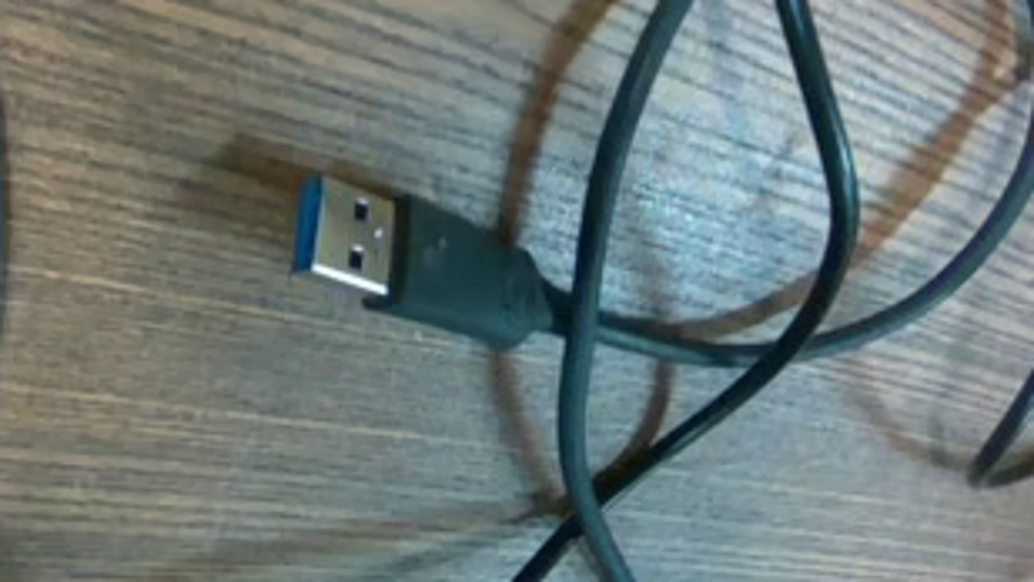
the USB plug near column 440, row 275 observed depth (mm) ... 140
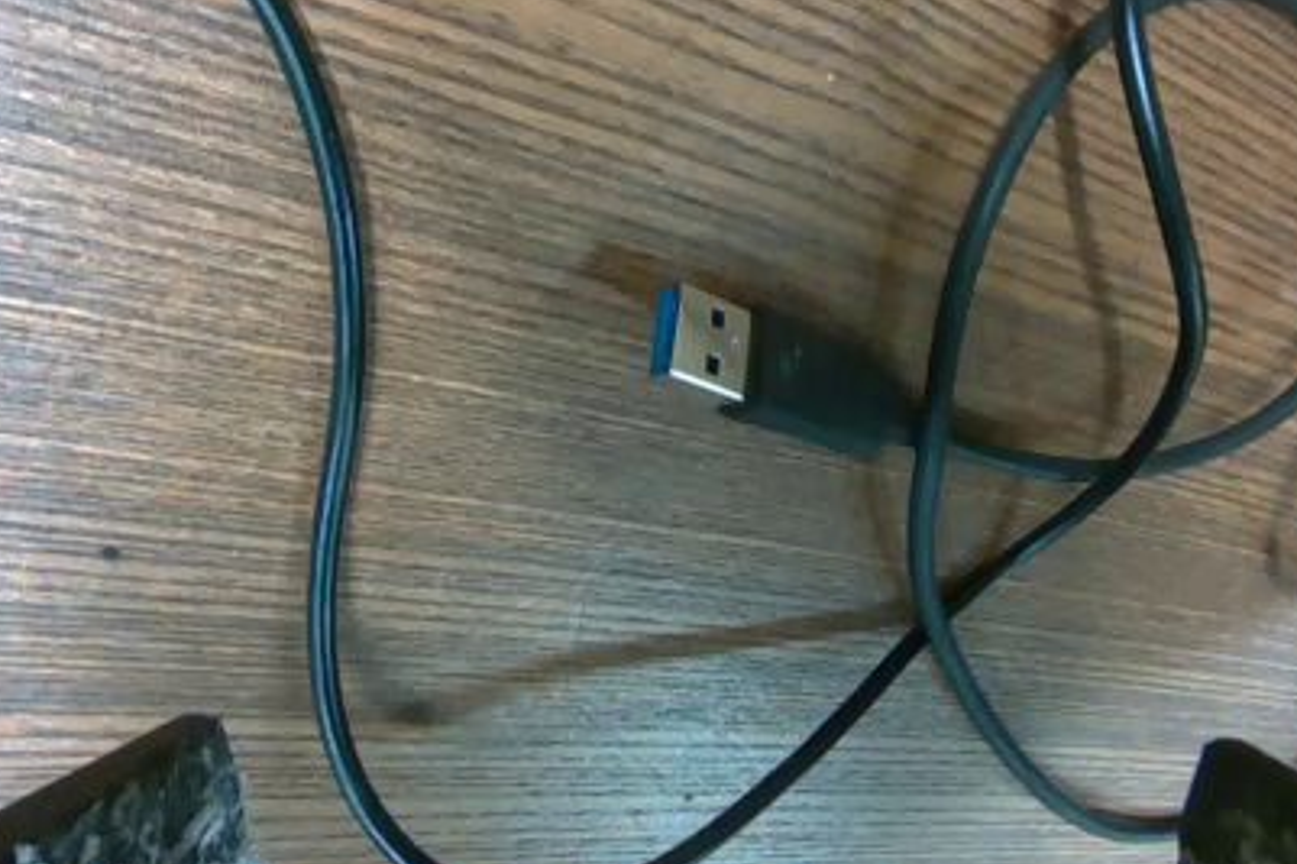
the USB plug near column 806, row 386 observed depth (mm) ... 148
